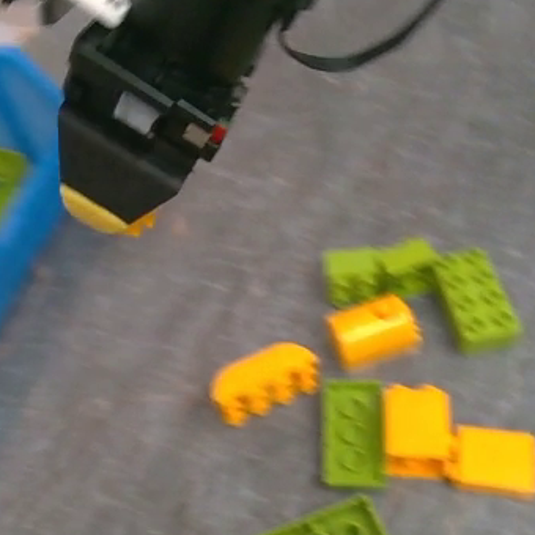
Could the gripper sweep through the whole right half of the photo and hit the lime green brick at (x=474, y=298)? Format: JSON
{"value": "yes"}
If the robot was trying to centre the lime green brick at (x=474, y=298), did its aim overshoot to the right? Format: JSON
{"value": "no"}
